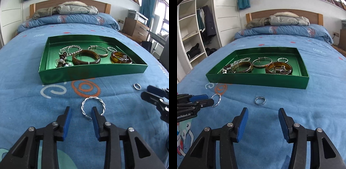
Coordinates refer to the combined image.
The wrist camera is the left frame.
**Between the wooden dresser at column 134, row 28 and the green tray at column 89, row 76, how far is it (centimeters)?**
177.2 centimeters

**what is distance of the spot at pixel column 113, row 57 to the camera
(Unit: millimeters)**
219 millimeters

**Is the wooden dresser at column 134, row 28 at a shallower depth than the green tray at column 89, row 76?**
No

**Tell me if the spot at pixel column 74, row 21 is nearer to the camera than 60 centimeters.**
No

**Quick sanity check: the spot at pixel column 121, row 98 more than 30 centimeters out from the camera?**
No

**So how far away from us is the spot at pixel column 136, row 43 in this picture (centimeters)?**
58.3 centimeters

